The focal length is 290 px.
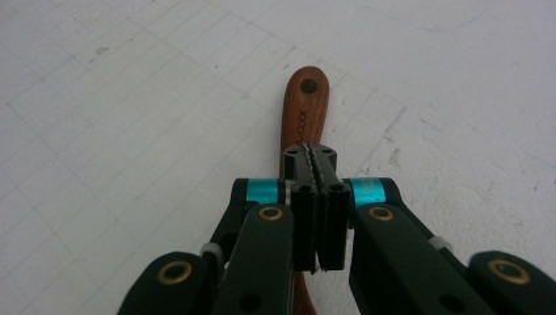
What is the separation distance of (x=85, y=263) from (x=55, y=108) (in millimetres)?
101

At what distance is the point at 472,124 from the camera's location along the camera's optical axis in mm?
150

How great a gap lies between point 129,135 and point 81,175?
3.1 cm

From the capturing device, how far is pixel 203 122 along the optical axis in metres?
0.16

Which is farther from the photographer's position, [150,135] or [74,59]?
[74,59]

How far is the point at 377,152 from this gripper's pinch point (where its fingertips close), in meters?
0.06

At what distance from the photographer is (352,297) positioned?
0.385ft

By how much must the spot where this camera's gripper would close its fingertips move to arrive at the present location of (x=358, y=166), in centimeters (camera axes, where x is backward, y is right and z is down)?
(-3.1, 3.2, -0.2)

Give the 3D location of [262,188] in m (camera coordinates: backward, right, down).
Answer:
(-0.082, -0.004, 0.009)

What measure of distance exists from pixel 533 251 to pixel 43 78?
28.4 centimetres

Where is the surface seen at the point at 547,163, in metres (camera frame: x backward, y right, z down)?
(-0.138, 0.132, 0.003)

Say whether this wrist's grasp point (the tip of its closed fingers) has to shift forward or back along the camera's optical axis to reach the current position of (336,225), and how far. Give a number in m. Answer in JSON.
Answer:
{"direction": "back", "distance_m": 0.038}

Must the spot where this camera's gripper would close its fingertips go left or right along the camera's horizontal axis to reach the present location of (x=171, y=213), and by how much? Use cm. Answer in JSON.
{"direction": "left", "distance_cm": 6.1}

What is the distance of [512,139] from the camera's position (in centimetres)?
14.5

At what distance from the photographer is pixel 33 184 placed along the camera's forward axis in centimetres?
15.1

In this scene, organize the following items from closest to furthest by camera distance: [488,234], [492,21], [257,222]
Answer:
[257,222], [488,234], [492,21]

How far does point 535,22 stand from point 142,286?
0.824ft

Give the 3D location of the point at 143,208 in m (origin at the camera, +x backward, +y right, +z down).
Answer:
(-0.141, -0.067, 0.025)

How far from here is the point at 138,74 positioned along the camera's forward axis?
0.18 metres

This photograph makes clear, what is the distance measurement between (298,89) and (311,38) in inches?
2.22

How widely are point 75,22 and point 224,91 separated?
136 mm

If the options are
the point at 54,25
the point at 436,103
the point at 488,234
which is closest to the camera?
the point at 488,234

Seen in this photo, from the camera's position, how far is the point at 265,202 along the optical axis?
8.0 cm

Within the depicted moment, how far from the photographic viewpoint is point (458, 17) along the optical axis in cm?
18.6

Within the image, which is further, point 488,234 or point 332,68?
point 332,68

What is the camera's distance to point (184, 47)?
7.40 inches
